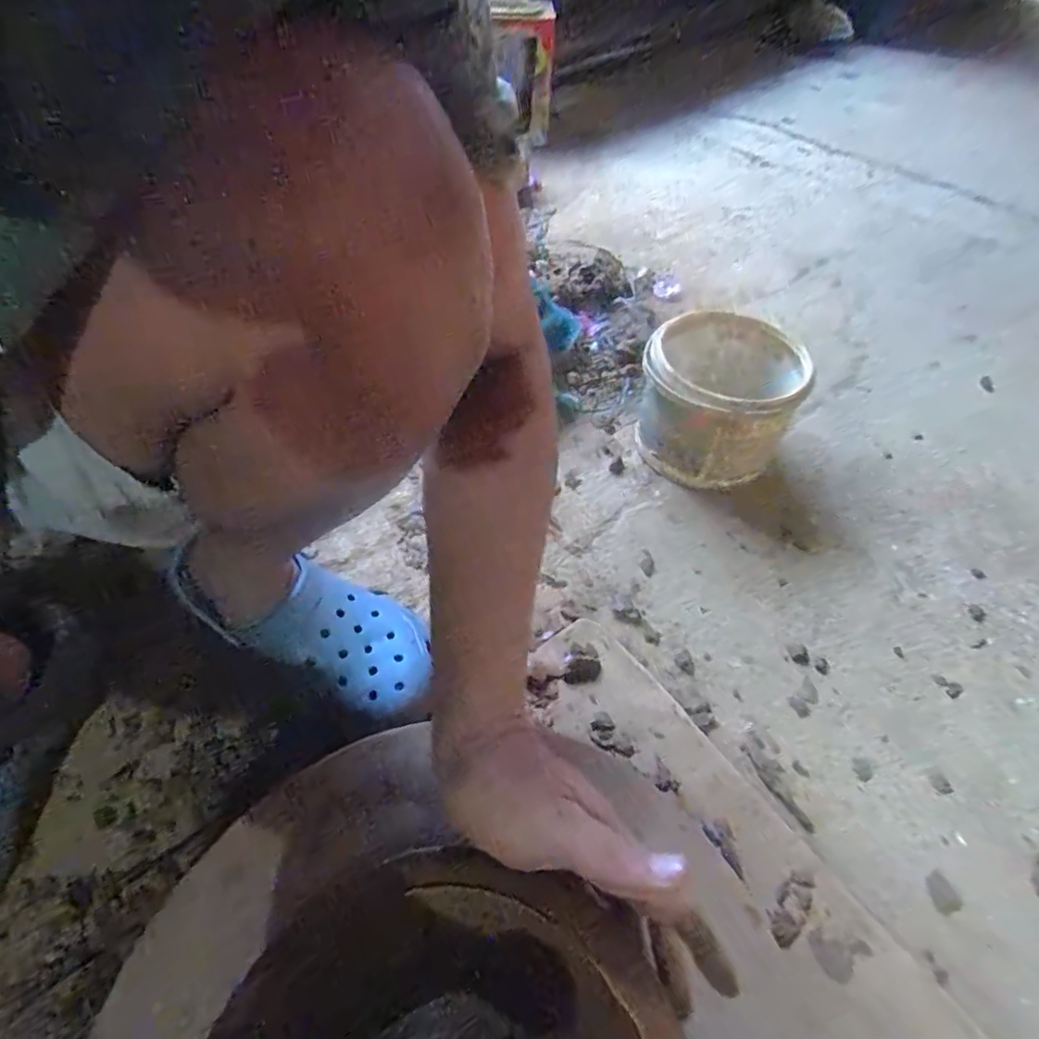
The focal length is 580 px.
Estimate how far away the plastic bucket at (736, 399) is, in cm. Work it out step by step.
Opposite edges: (642, 387), (813, 387)
Real size ≈ 21.2 cm
Apparent size = 813 - 642 = 171 px
Distance = focal length · real size / apparent size = 580 · 21.2 / 171 = 71.9 cm
